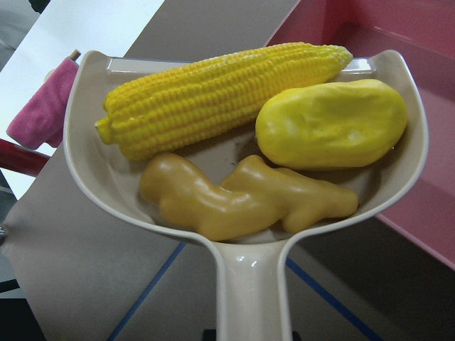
the corn real-world length	176 millimeters
more distant: the corn or the glossy dustpan	the corn
the corn real width	47 millimeters
